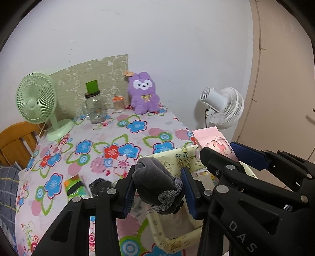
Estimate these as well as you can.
The real-world width of the purple plush bunny at pixel [143, 92] is close to 4.8in.
The camera is separated from the green packet at pixel [76, 187] by 8.9in.
Of the small orange-capped bottle at pixel [118, 103] and the floral tablecloth at pixel [110, 138], the more distant from the viewpoint is the small orange-capped bottle.
Measured from the camera, the farther of the pale yellow fabric basket at pixel [177, 238] and the purple plush bunny at pixel [143, 92] is the purple plush bunny.
